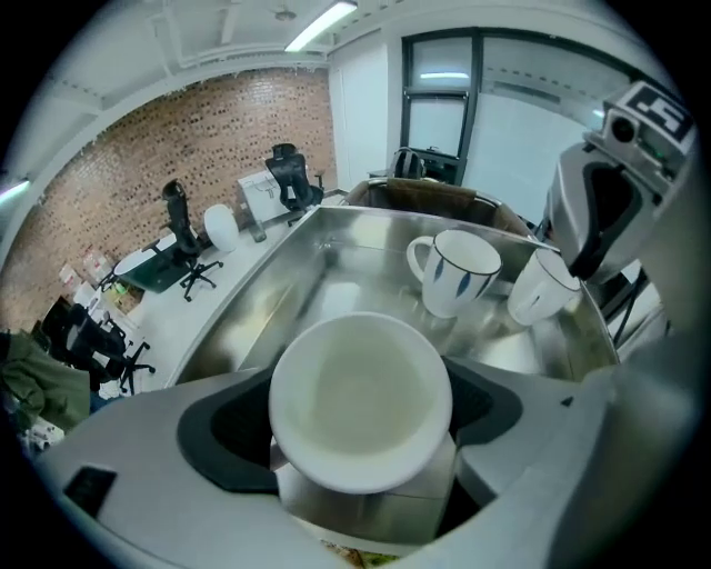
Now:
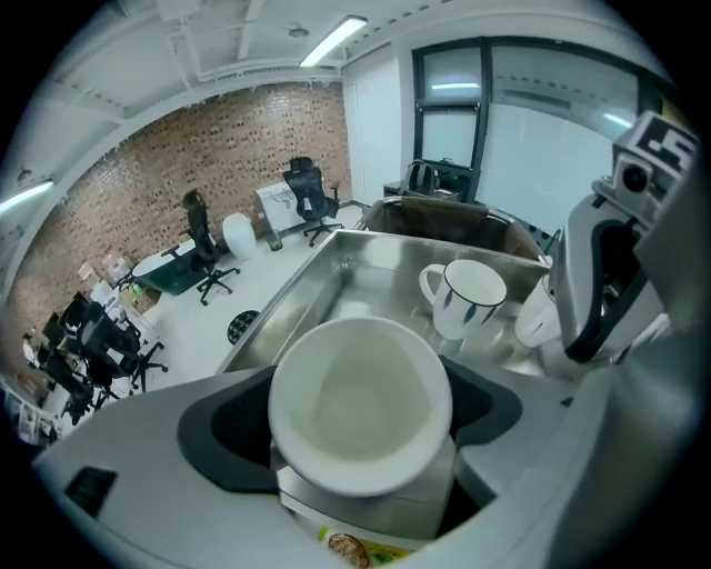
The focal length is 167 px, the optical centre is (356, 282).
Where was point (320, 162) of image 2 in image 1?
[304, 150]
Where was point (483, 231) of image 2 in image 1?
[471, 213]
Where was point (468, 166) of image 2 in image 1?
[454, 155]
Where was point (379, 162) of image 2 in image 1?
[364, 150]
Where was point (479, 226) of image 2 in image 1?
[467, 208]
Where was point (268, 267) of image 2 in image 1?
[251, 258]
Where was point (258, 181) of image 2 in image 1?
[240, 170]
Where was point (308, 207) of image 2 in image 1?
[292, 195]
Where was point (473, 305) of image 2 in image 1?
[467, 273]
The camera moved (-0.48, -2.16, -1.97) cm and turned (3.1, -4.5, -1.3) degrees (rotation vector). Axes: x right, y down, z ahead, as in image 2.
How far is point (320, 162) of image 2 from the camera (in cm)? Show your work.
Same point in image 1: (304, 150)
Lens distortion: too large to triangulate
Estimated depth: about 261.9 cm
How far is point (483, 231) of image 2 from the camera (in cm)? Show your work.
Same point in image 1: (471, 213)
Lens distortion: too large to triangulate
Estimated depth: about 44.9 cm
